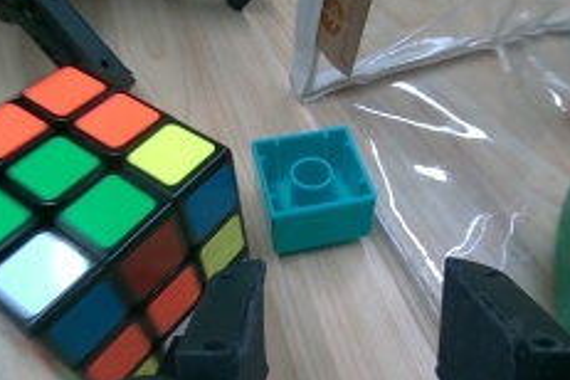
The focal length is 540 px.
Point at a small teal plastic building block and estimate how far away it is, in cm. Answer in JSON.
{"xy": [317, 186], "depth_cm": 15.8}
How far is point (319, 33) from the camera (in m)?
0.183
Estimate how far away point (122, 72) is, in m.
0.193
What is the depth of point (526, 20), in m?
0.243
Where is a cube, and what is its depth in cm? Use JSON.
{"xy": [75, 196], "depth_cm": 11.1}
